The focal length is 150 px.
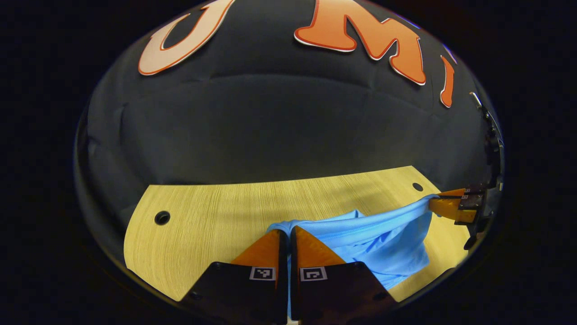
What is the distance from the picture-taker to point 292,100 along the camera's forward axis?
0.249 meters

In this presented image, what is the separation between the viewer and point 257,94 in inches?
9.07

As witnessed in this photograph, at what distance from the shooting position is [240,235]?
268 millimetres

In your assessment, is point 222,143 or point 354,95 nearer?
point 354,95

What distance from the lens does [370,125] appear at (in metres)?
0.312

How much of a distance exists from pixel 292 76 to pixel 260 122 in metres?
0.123

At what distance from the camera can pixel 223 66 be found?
0.581 feet

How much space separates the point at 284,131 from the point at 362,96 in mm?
200

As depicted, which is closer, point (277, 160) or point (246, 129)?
point (246, 129)

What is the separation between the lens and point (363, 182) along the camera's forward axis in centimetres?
43.3

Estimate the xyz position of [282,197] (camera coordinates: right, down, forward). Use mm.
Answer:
(-13, 95, 380)

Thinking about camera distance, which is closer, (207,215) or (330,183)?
(207,215)

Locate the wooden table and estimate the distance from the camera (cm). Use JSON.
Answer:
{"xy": [212, 216], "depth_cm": 30.3}

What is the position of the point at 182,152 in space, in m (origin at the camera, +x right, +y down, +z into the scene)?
(-0.262, -0.038, 0.291)

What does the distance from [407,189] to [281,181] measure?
468 mm

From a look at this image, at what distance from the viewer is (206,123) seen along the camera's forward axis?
0.832 ft

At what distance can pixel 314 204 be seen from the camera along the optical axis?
0.359m

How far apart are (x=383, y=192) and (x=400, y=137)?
8.40 inches
